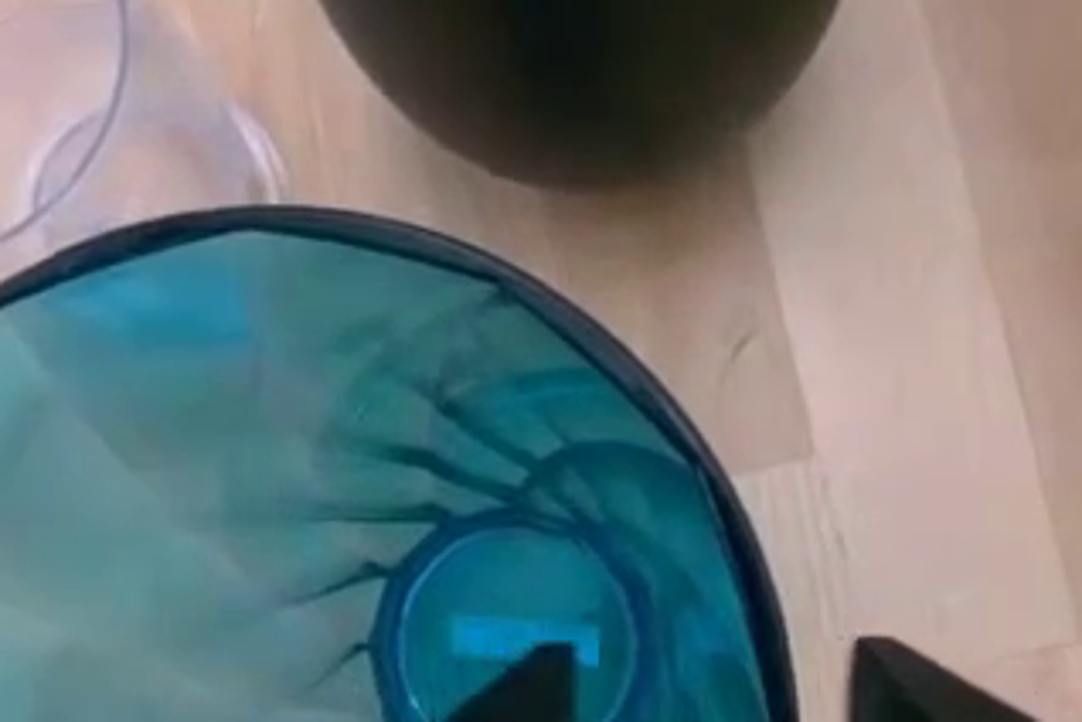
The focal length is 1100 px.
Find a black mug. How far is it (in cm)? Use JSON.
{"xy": [586, 28], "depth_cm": 16.5}
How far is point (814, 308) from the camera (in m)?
0.242
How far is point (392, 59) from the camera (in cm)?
18.9
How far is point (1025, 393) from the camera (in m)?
0.237
